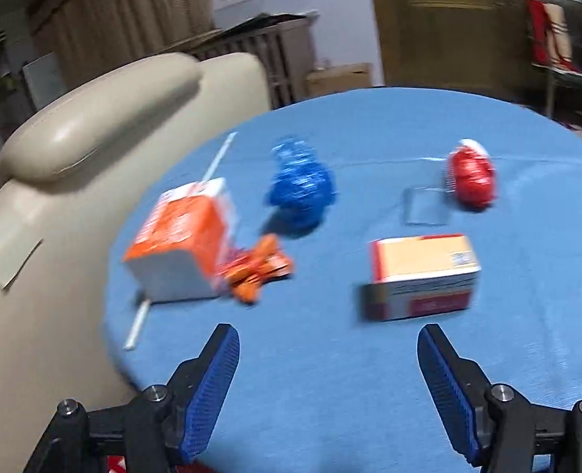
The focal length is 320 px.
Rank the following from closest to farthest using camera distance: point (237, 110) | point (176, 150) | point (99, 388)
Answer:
point (99, 388)
point (176, 150)
point (237, 110)

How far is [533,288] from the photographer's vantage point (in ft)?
0.800

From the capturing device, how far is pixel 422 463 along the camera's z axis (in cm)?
16.7

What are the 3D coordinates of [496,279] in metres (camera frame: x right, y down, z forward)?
(0.198, 0.041, 0.266)

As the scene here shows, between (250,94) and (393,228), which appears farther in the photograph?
(250,94)

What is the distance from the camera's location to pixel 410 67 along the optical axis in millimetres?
2319

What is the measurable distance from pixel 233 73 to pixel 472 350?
0.976 meters

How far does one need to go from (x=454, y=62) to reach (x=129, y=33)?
3.173 meters

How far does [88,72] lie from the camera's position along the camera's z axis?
2.971m

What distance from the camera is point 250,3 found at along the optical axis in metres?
2.271

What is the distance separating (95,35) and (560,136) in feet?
13.550

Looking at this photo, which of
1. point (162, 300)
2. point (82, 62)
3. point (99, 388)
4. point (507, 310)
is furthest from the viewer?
point (82, 62)

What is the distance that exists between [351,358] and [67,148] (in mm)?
535

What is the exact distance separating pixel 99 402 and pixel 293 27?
7.835 feet

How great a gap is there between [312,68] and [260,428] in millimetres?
2609

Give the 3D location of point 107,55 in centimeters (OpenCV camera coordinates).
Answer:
(-213.8, -203.0, 279.6)

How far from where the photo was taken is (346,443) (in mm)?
195

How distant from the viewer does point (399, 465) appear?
6.76 inches

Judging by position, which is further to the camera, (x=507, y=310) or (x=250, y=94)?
(x=250, y=94)

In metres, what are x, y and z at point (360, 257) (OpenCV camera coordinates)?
(0.074, 0.022, 0.338)

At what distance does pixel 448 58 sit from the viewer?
215.2 centimetres

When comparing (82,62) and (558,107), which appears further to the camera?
(82,62)

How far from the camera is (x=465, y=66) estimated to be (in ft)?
7.004
